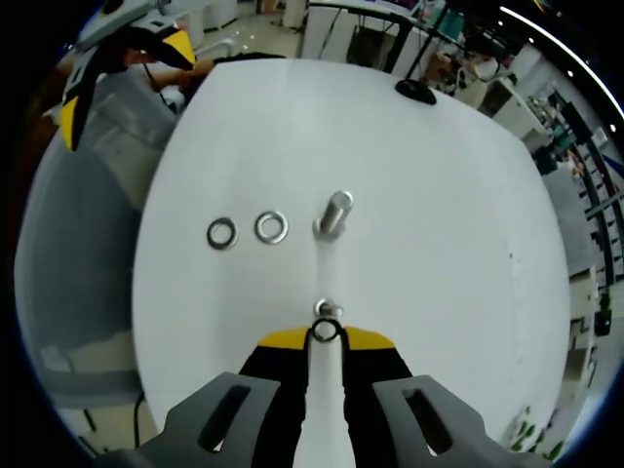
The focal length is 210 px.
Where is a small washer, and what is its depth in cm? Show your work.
Pixel: (269, 214)
Endpoints: (255, 227), (288, 227)
Apparent size = 288 - 255 = 33 px
True size ≈ 3.4 cm
Distance = focal length * true size / apparent size = 210 * 3.4 / 33 = 21.6 cm
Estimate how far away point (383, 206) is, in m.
0.241
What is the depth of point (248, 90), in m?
0.287
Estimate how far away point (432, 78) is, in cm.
124.5
